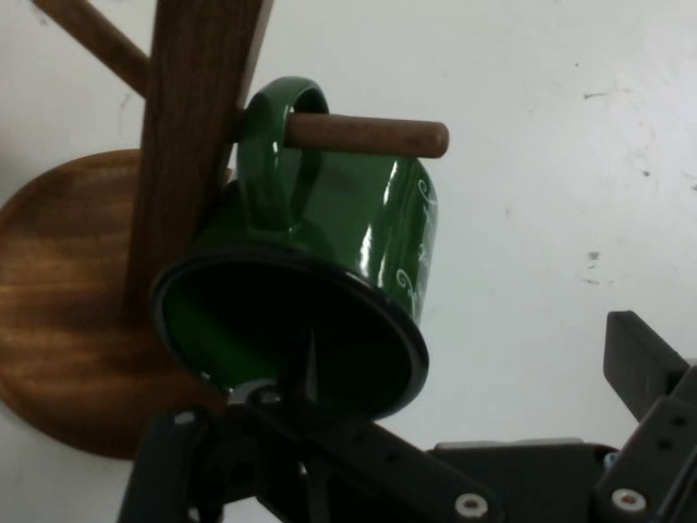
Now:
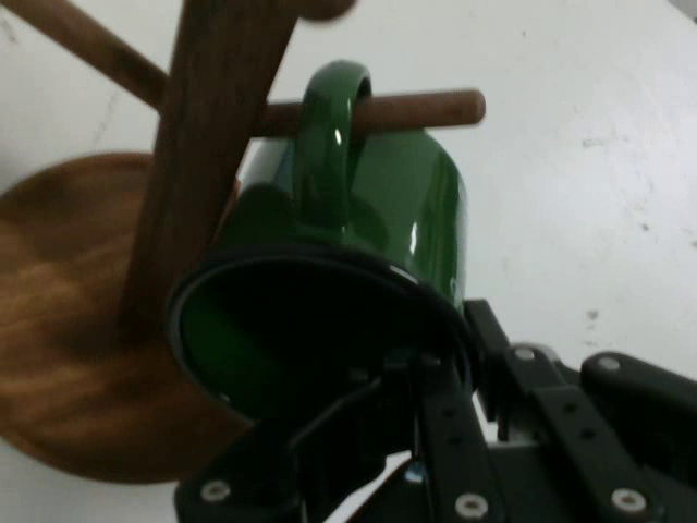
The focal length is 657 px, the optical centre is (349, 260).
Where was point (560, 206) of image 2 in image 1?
[561, 155]
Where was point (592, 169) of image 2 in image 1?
[594, 119]
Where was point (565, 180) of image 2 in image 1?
[567, 130]
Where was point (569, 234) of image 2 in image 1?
[570, 181]
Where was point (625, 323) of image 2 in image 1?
[626, 262]
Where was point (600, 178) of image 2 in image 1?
[601, 127]
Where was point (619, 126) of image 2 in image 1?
[620, 78]
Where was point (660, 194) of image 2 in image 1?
[661, 142]
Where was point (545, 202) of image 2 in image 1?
[546, 151]
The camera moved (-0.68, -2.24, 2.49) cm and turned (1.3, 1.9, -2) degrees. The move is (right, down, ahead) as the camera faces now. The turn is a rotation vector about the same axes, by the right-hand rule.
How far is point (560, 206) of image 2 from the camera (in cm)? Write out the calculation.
Match in image 1: (561, 155)
Lens distortion: small
With the camera's turn undone = (561, 155) rotated by (-1.3, -1.9, 2) degrees = (540, 178)
Parallax in y = 178 − 206 = -28 px
Pixels from centre = 178 − 260 = -82 px
Depth = (focal length × move down − pixels from centre × move ahead) ÷ parallax = (657 × (-2.24) − (-82) × 2.49) ÷ (-28) = (-1471.68 − (-204.18)) ÷ (-28) = -1267.5 ÷ (-28) = 45.3 cm
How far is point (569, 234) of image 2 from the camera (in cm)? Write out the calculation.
Match in image 1: (570, 181)
Lens distortion: small
With the camera's turn undone = (570, 181) rotated by (-1.3, -1.9, 2) degrees = (548, 204)
Parallax in y = 204 − 234 = -30 px
Pixels from centre = 204 − 260 = -56 px
Depth = (focal length × move down − pixels from centre × move ahead) ÷ parallax = (657 × (-2.24) − (-56) × 2.49) ÷ (-30) = (-1471.68 − (-139.44)) ÷ (-30) = -1332.24 ÷ (-30) = 44.4 cm
